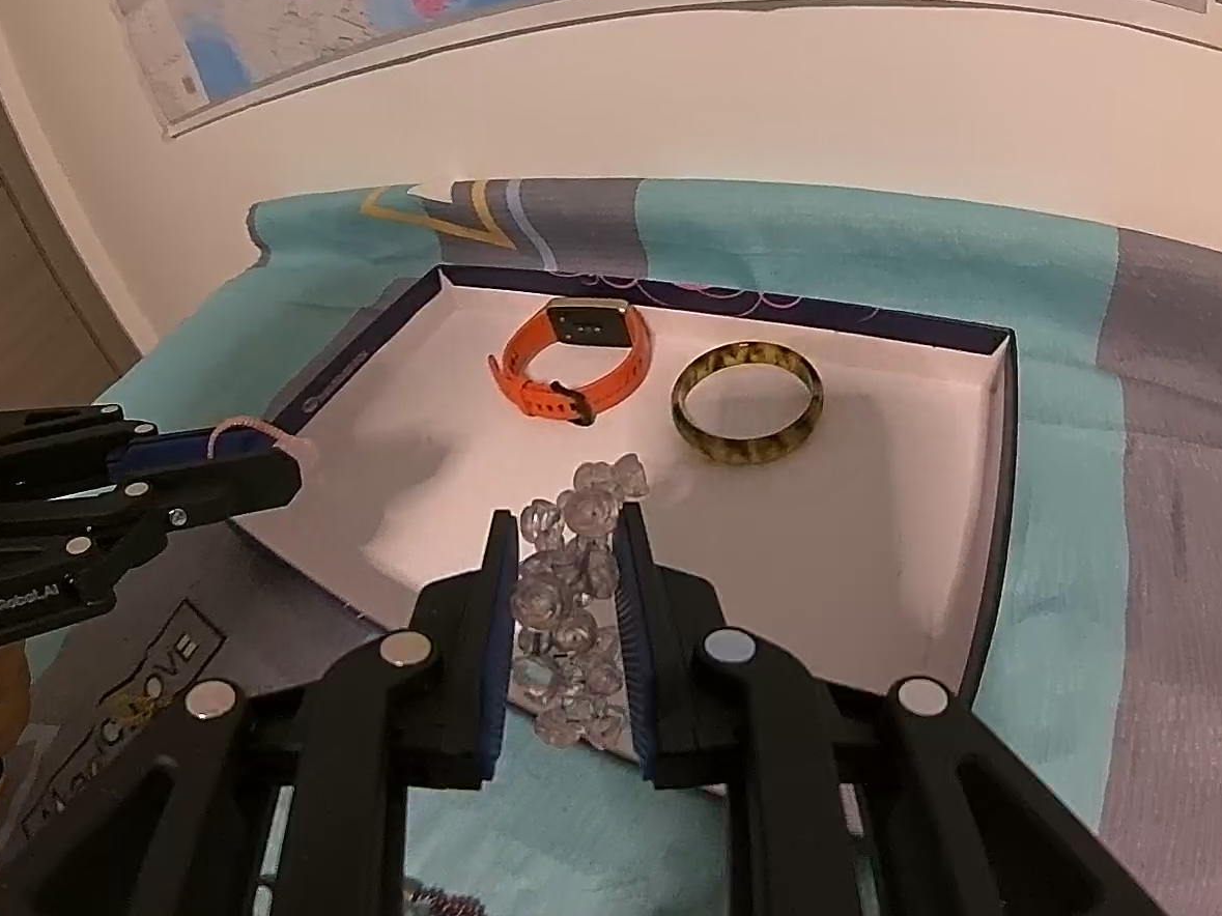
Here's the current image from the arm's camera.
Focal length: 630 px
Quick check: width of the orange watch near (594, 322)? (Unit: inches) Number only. 2.7
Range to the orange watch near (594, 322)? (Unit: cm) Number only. 29.8
